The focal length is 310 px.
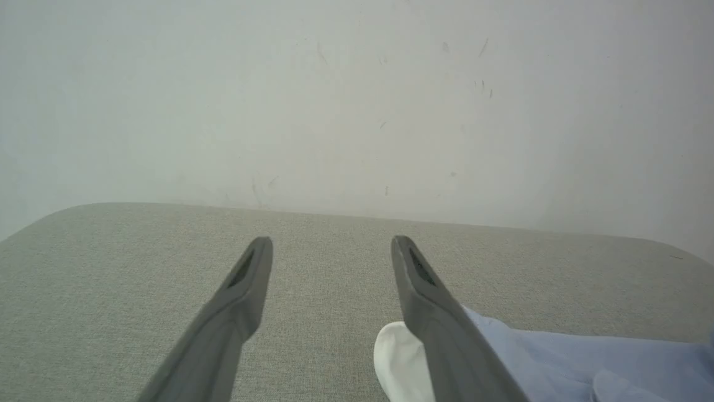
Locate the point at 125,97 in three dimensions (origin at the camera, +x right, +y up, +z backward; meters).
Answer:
(-0.419, 0.188, -0.524)

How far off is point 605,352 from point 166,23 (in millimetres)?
703

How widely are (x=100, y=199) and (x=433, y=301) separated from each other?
78.4 cm

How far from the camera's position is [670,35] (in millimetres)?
521

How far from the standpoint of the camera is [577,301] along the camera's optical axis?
332mm

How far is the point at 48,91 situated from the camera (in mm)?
510

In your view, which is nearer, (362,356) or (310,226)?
(362,356)

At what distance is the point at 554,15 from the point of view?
19.54 inches

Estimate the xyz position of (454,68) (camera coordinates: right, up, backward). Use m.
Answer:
(0.166, 0.227, -0.527)

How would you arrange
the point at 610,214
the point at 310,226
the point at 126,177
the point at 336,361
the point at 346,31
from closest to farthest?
the point at 336,361, the point at 310,226, the point at 346,31, the point at 126,177, the point at 610,214

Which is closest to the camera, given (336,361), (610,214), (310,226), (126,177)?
(336,361)

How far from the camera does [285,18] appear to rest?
477 mm

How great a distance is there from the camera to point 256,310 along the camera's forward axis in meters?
0.081

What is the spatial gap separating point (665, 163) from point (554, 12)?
42.0 centimetres

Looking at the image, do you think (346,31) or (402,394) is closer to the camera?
(402,394)

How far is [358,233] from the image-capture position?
0.423 m

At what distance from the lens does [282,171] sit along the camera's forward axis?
603mm

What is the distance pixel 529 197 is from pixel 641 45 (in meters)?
0.324

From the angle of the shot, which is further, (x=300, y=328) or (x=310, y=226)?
(x=310, y=226)

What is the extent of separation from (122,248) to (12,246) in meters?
0.142

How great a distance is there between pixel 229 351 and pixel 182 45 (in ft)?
1.884

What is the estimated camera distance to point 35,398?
187 millimetres

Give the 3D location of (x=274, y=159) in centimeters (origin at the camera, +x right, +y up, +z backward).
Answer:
(-16.1, 8.1, -59.2)
